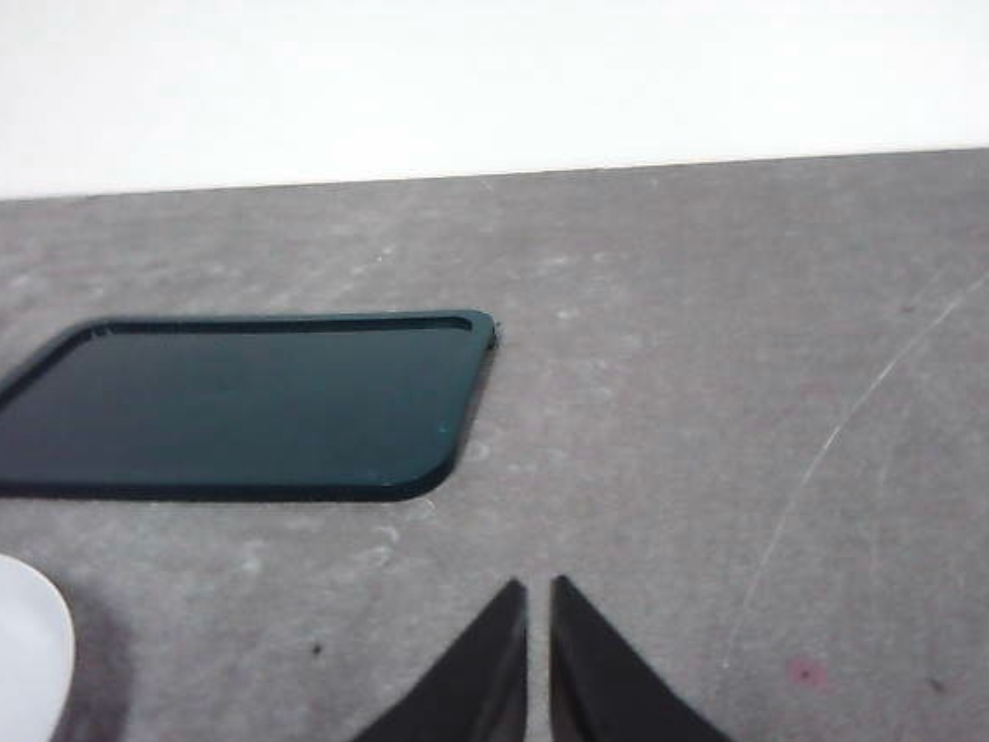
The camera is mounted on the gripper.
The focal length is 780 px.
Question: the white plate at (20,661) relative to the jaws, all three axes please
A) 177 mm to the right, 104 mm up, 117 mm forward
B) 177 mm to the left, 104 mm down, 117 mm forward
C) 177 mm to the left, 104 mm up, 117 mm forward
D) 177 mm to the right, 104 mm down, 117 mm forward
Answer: B)

